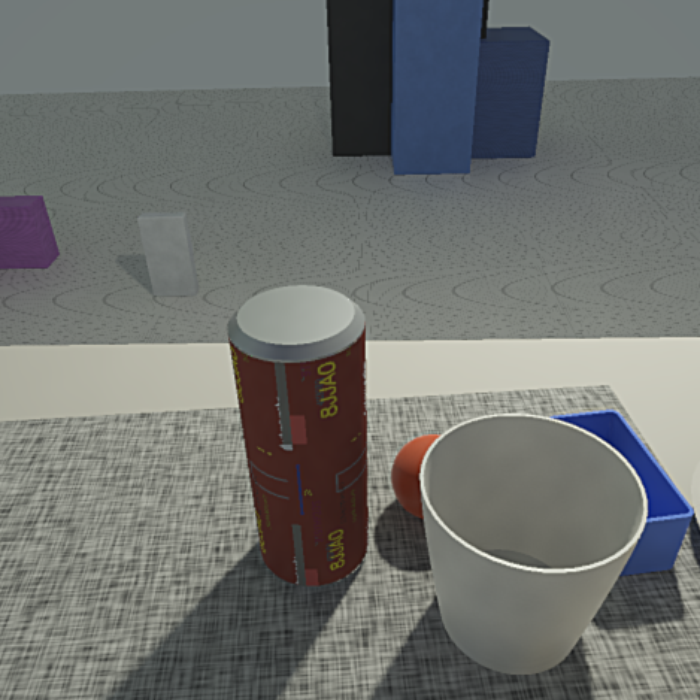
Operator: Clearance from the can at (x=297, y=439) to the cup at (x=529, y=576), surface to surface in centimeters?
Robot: 2.7
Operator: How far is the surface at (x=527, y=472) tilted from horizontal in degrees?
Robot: 82
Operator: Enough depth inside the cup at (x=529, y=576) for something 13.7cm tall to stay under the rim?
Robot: Nope
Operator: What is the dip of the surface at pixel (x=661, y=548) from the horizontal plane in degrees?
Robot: 90
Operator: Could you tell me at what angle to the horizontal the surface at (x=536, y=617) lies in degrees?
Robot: 82
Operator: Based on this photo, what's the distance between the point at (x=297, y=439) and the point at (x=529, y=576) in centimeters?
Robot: 9.6
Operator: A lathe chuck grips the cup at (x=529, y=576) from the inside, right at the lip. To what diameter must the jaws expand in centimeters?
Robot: 8.0
